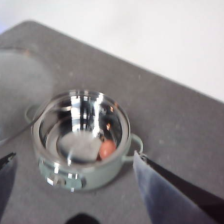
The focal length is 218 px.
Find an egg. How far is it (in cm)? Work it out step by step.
Location: (107, 148)
Opposite edges: (99, 156), (113, 141)
Apparent size = sqrt((113 - 99)**2 + (156 - 141)**2) = 21 px
True size ~ 5.2 cm
Depth = focal length * true size / apparent size = 218 * 5.2 / 21 = 54.0 cm
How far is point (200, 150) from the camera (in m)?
0.64
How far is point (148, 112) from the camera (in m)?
0.73
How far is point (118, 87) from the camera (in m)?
0.80
